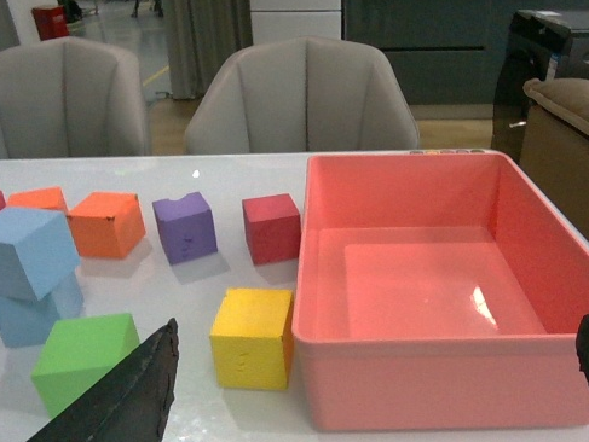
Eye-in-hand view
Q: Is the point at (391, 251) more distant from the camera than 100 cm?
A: Nope
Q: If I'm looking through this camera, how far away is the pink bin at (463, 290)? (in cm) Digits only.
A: 51.3
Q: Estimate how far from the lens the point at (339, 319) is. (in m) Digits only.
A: 0.485
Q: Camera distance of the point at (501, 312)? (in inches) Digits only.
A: 18.8
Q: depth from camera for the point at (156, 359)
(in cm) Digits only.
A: 9.0
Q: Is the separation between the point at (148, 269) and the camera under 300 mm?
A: Nope
